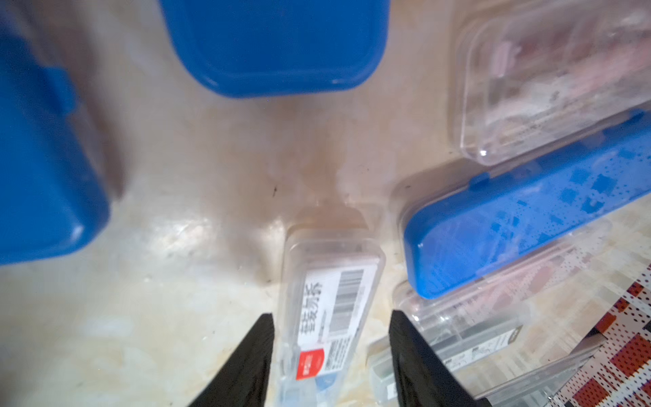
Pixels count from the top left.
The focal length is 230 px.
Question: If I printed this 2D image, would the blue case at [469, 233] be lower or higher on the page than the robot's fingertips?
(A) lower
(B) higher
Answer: (B) higher

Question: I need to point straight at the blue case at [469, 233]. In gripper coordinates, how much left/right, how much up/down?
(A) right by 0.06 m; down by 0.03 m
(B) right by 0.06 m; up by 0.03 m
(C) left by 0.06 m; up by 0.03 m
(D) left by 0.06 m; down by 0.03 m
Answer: (B) right by 0.06 m; up by 0.03 m

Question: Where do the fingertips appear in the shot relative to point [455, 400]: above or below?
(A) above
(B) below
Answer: (A) above

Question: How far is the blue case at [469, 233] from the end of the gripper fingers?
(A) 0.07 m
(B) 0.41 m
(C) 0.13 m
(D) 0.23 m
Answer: (A) 0.07 m

